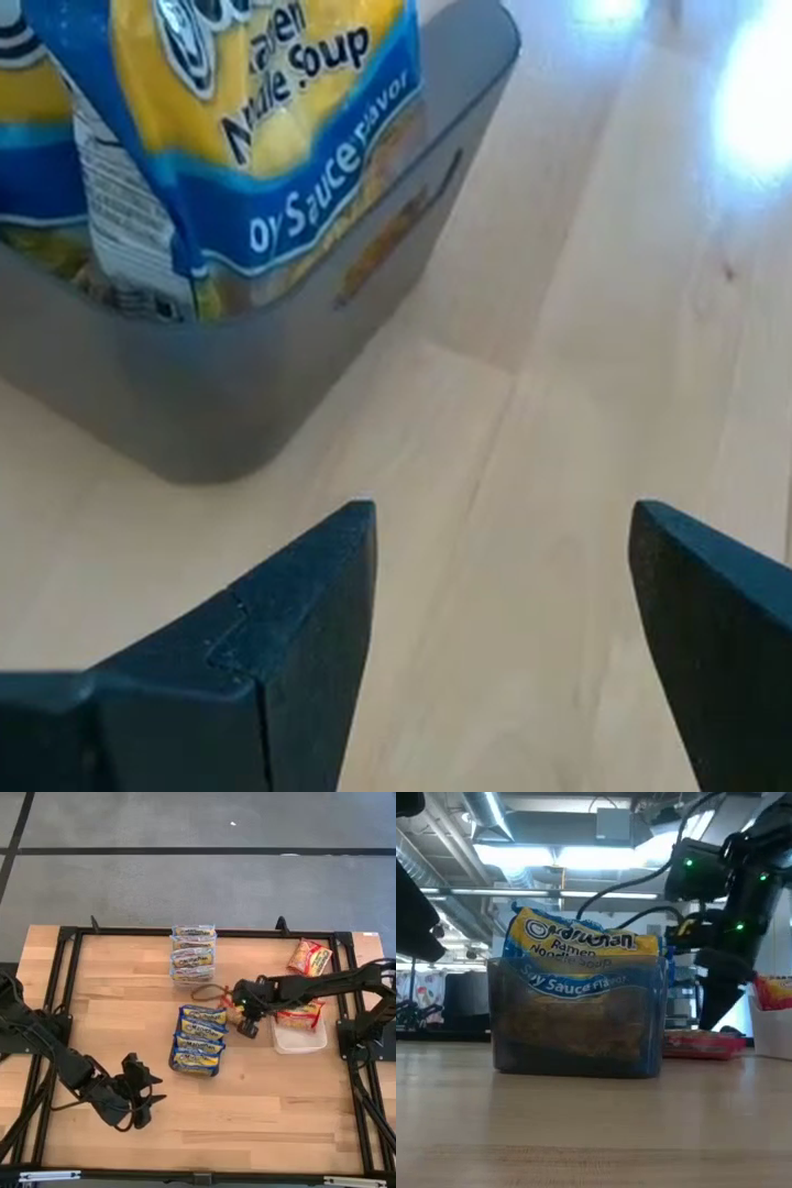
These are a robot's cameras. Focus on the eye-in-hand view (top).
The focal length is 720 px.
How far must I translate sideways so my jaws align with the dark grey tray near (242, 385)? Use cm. left by 5.1 centimetres
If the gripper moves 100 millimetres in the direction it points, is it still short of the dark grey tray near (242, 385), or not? no
